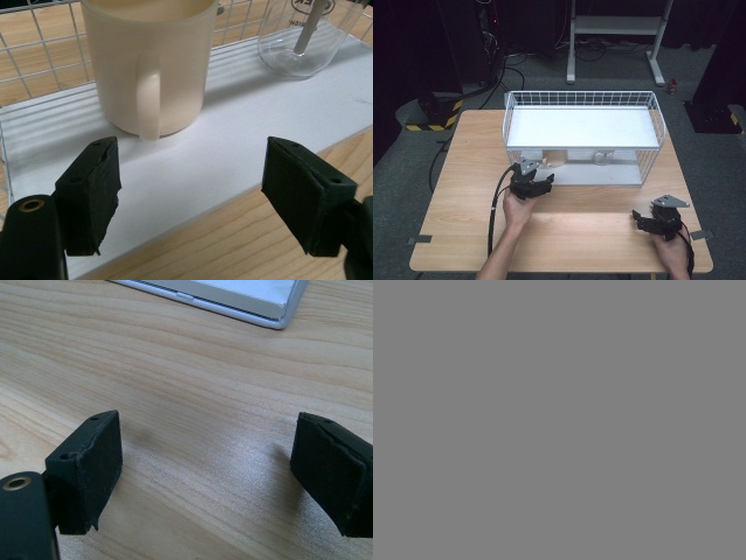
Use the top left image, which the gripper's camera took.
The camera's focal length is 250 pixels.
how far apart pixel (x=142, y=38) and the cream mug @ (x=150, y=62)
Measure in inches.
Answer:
Roughly 0.7 in.
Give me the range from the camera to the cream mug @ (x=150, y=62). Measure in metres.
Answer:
0.119 m or so.
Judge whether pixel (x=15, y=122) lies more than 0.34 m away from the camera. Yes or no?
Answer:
no
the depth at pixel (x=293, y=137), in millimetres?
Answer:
Approximately 210 mm.
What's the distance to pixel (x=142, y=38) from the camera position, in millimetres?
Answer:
Estimated at 128 mm.
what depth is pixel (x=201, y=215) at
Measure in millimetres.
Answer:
164 mm, roughly.
